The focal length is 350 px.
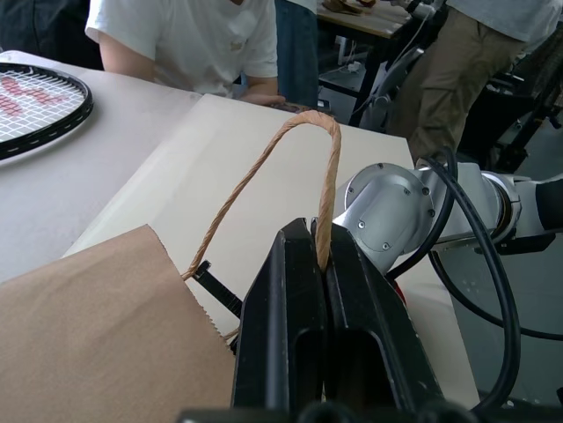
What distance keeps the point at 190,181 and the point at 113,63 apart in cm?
38.2

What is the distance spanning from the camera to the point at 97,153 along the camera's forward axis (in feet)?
1.424

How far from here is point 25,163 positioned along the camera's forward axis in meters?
0.393

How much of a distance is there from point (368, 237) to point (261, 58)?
2.662ft

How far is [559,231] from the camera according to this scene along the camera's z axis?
272mm

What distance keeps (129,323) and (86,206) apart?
28.6cm

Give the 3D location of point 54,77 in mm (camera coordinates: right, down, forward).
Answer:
(-372, -224, 552)

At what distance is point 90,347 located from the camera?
0.394ft

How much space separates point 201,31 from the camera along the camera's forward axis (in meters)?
0.723

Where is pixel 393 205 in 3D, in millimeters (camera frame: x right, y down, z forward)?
(68, -5, 211)

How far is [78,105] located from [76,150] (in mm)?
107

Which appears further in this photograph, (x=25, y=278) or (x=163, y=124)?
(x=163, y=124)

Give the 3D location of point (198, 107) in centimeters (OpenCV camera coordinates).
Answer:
(-14.3, -18.1, 58.5)

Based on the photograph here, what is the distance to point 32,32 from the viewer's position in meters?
0.685

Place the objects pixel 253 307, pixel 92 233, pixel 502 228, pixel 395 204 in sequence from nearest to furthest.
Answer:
pixel 253 307
pixel 395 204
pixel 502 228
pixel 92 233

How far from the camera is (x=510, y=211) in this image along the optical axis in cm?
26.2

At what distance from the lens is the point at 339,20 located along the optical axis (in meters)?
1.382

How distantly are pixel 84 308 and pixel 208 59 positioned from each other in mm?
758

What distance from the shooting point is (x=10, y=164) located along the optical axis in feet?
1.268

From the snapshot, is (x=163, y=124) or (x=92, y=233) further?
(x=163, y=124)

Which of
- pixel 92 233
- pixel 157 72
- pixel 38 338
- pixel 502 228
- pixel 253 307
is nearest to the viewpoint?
pixel 253 307

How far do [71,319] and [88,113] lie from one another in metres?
0.452
